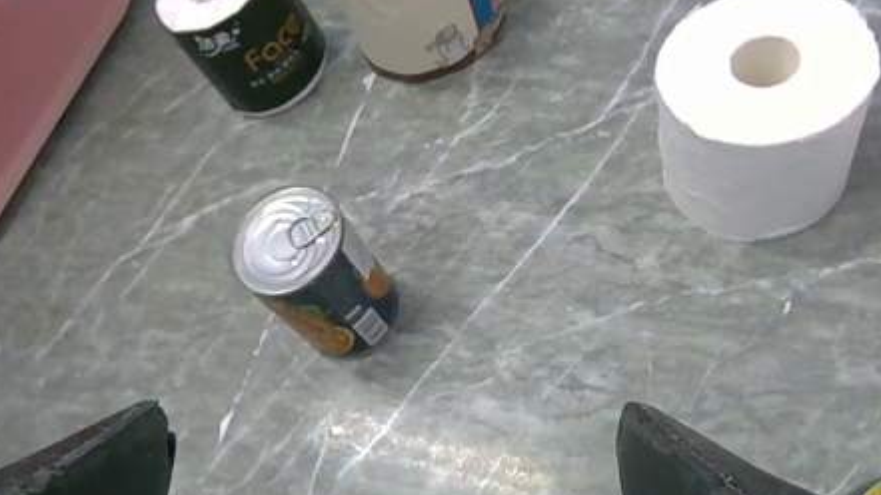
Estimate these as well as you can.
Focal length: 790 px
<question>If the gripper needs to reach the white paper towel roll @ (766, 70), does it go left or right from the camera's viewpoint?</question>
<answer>right</answer>
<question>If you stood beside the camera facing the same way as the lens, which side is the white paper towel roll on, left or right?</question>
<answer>right</answer>
